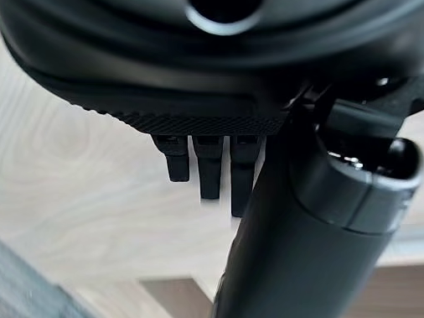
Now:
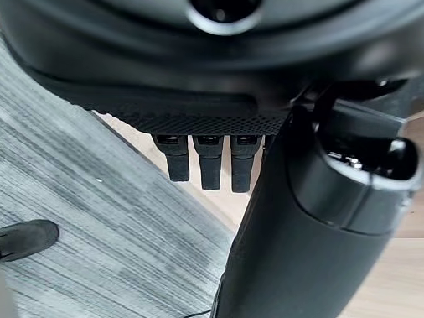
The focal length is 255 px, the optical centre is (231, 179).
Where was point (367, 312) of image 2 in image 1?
out of view
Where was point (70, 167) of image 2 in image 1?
out of view
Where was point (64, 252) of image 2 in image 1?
out of view
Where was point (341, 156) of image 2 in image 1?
on the gripper
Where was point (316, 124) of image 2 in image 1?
on the gripper
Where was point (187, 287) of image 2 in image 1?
out of view
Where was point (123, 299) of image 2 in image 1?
out of view
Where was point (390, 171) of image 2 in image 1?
on the gripper
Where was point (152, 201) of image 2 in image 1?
out of view
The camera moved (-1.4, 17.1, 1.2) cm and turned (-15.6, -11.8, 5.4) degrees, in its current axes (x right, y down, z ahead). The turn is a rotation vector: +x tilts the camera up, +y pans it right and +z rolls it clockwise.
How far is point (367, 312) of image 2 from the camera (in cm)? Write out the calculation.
Match in image 1: out of view, so can't triangulate
Estimated depth ≈ 44.7 cm
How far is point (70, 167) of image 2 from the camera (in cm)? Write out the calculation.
Match in image 1: out of view, so can't triangulate
Estimated depth ≈ 59.0 cm
